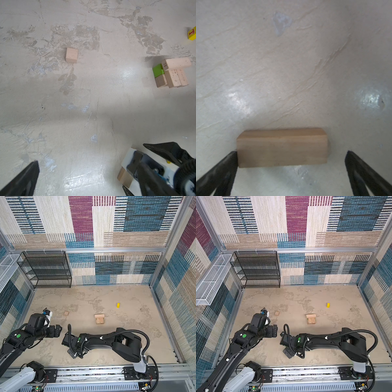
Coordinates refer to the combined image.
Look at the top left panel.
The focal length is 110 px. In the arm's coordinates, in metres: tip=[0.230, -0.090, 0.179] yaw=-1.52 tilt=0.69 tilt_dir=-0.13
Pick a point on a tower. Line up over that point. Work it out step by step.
Tower: pixel (173, 72)
Going straight down, the gripper lands at: (76, 133)
Gap right in the picture ≈ 0.254 m
Gap up in the picture ≈ 0.142 m
Picture right, in the arm's axes = (cos(yaw), sin(yaw)) = (cos(-1.52), sin(-1.52)) = (0.051, -0.999)
Picture up, in the arm's axes = (-sin(yaw), cos(yaw)) = (0.999, 0.051)
Move = gap right × picture right + gap up × picture up = 0.254 × (0.051, -0.999) + 0.142 × (0.999, 0.051) = (0.155, -0.247) m
New position = tip + move = (0.230, -0.090) + (0.155, -0.247) = (0.385, -0.337) m
Length of the move = √(0.155² + (-0.247)²) = 0.292 m
Lined up before moving (within 0.02 m)? 0.292 ≥ 0.02, so no
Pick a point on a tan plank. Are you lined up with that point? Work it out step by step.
Tan plank: pixel (124, 176)
Going straight down, the gripper lands at: (76, 133)
Gap right in the picture ≈ 0.105 m
Gap up in the picture ≈ -0.084 m
Picture right, in the arm's axes = (cos(yaw), sin(yaw)) = (cos(-1.52), sin(-1.52)) = (0.051, -0.999)
Picture up, in the arm's axes = (-sin(yaw), cos(yaw)) = (0.999, 0.051)
Move = gap right × picture right + gap up × picture up = 0.105 × (0.051, -0.999) + (-0.084) × (0.999, 0.051) = (-0.079, -0.109) m
New position = tip + move = (0.230, -0.090) + (-0.079, -0.109) = (0.151, -0.199) m
Length of the move = √((-0.079)² + (-0.109)²) = 0.135 m
Lined up (within 0.02 m)? 0.135 ≥ 0.02, so no
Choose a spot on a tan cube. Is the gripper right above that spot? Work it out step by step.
Tan cube: pixel (71, 55)
Going straight down, the gripper lands at: (76, 133)
Gap right in the picture ≈ -0.015 m
Gap up in the picture ≈ 0.184 m
Picture right, in the arm's axes = (cos(yaw), sin(yaw)) = (cos(-1.52), sin(-1.52)) = (0.051, -0.999)
Picture up, in the arm's axes = (-sin(yaw), cos(yaw)) = (0.999, 0.051)
Move = gap right × picture right + gap up × picture up = -0.015 × (0.051, -0.999) + 0.184 × (0.999, 0.051) = (0.183, 0.024) m
New position = tip + move = (0.230, -0.090) + (0.183, 0.024) = (0.413, -0.066) m
Length of the move = √(0.183² + 0.024²) = 0.185 m
Lined up (within 0.02 m)? 0.185 ≥ 0.02, so no
